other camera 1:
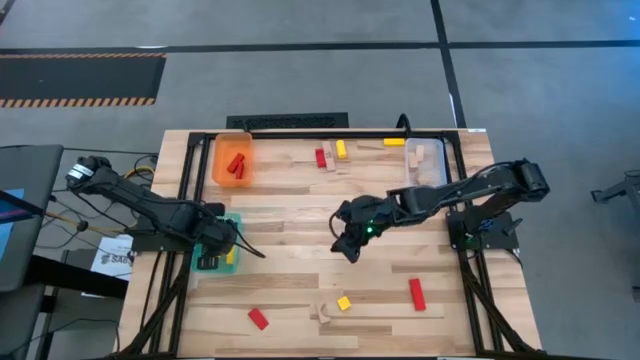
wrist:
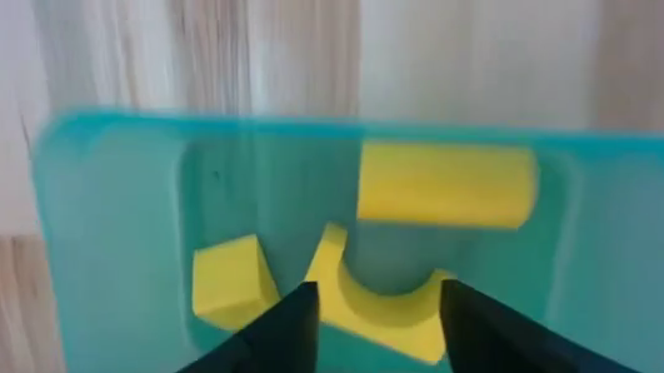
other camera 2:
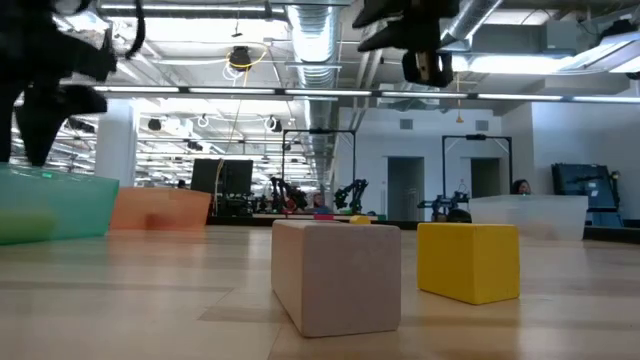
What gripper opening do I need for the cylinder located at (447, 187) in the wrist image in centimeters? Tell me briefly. Around 3.2 centimetres, I'd say.
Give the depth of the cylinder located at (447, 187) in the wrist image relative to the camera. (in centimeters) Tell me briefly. That's 14.5 centimetres.
